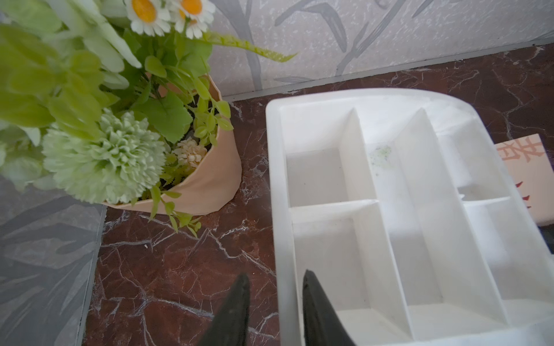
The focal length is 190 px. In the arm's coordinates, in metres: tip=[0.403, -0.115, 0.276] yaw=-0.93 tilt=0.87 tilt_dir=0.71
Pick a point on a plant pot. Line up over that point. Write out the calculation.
Plant pot: at (208, 188)
Where the gripper would land: (276, 281)
Offset right in the image ≈ -0.100 m
Offset up in the image ≈ 0.091 m
Image right, in the arm's axes = (cos(yaw), sin(yaw)) = (cos(-0.93), sin(-0.93)) = (0.598, -0.802)
Image up, in the arm's axes = (-sin(yaw), cos(yaw)) = (0.802, 0.598)
Move = offset right × image right + offset up × image up = -0.100 × (0.598, -0.802) + 0.091 × (0.802, 0.598) = (0.013, 0.135) m
Goal = tip + move = (0.403, -0.115) + (0.013, 0.135) = (0.416, 0.020) m
Length of the move = √(0.013² + 0.135²) = 0.136 m
Lined up before moving (within 0.02 m)? 0.136 ≥ 0.02, so no
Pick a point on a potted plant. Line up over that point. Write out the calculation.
Potted plant: at (116, 127)
Where the gripper would land: (276, 281)
Offset right in the image ≈ -0.098 m
Offset up in the image ≈ 0.081 m
Image right, in the arm's axes = (cos(yaw), sin(yaw)) = (cos(-0.93), sin(-0.93)) = (0.598, -0.802)
Image up, in the arm's axes = (-sin(yaw), cos(yaw)) = (0.802, 0.598)
Move = offset right × image right + offset up × image up = -0.098 × (0.598, -0.802) + 0.081 × (0.802, 0.598) = (0.006, 0.127) m
Goal = tip + move = (0.403, -0.115) + (0.006, 0.127) = (0.409, 0.012) m
Length of the move = √(0.006² + 0.127²) = 0.127 m
Lined up before moving (within 0.02 m)? 0.127 ≥ 0.02, so no
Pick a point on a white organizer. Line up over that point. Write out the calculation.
White organizer: at (401, 214)
Where the gripper would land: (276, 281)
Offset right in the image ≈ 0.097 m
Offset up in the image ≈ 0.040 m
Image right, in the arm's axes = (cos(yaw), sin(yaw)) = (cos(-0.93), sin(-0.93)) = (0.598, -0.802)
Image up, in the arm's axes = (-sin(yaw), cos(yaw)) = (0.802, 0.598)
Move = offset right × image right + offset up × image up = 0.097 × (0.598, -0.802) + 0.040 × (0.802, 0.598) = (0.090, -0.054) m
Goal = tip + move = (0.403, -0.115) + (0.090, -0.054) = (0.493, -0.169) m
Length of the move = √(0.090² + (-0.054)²) = 0.105 m
Lined up before moving (within 0.02 m)? 0.105 ≥ 0.02, so no
